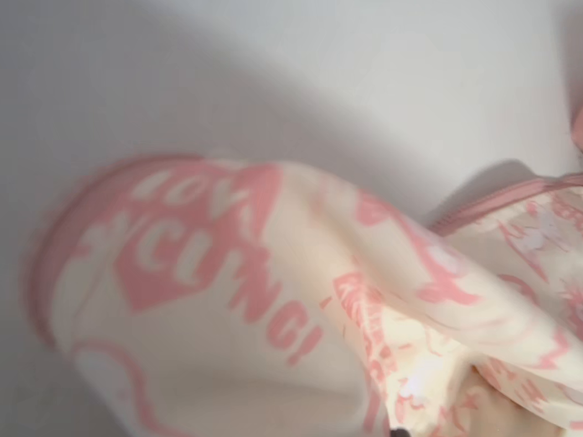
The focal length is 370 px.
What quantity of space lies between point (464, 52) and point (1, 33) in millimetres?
197

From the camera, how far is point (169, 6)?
0.370ft

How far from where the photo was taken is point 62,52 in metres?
0.099

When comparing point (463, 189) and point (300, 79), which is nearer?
point (300, 79)

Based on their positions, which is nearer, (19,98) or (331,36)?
(19,98)

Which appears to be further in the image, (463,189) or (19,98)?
(463,189)

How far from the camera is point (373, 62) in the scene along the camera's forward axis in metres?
0.158

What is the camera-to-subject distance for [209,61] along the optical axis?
0.118 meters

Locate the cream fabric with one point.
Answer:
(265, 334)

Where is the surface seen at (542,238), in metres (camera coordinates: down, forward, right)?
(0.010, 0.181, 0.138)

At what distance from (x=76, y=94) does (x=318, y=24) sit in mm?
83

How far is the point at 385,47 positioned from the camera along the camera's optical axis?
16.3cm

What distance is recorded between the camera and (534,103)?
0.789ft

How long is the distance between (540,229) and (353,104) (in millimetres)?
127

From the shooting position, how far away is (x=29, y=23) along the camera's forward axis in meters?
0.097

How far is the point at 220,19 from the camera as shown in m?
0.121

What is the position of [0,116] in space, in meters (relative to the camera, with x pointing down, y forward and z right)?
(-0.019, 0.093, -0.058)

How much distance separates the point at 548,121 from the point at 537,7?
3.63 inches
